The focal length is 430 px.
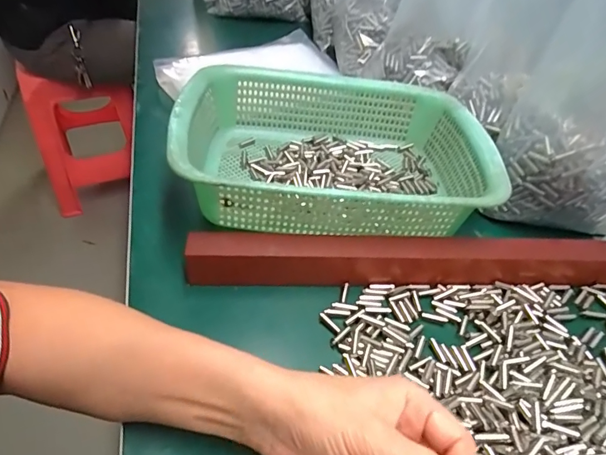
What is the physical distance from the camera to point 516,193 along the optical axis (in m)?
0.42

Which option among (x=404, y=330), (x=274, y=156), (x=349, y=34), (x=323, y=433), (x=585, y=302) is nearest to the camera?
(x=323, y=433)

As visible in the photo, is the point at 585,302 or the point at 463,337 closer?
the point at 463,337

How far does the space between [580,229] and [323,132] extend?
0.973 feet

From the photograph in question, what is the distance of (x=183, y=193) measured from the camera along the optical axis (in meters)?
0.43

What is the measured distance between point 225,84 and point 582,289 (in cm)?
40.9

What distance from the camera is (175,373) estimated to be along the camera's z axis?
9.47 inches

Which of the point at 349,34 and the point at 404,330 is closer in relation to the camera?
the point at 404,330

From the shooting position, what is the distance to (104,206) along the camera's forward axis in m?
1.47

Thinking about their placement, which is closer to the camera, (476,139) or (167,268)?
(167,268)

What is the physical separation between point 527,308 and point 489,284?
3.7 centimetres

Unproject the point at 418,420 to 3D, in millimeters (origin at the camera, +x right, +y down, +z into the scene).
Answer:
(60, 100, 219)

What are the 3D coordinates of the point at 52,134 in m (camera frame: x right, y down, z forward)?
(-0.760, -0.280, 1.304)

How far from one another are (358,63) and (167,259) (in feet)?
1.45

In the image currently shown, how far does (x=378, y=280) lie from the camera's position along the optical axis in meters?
0.37

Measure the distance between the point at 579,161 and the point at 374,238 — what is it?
20.1cm

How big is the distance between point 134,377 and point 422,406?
0.16 meters

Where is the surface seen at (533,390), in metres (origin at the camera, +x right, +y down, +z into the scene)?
(0.162, 0.115, 0.298)

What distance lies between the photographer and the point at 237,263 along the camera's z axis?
340mm

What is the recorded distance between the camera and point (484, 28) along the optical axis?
0.49 meters

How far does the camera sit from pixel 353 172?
18.49 inches

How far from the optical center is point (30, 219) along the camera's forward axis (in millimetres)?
1472

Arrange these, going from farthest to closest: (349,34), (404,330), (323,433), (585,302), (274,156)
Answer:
(349,34)
(274,156)
(585,302)
(404,330)
(323,433)
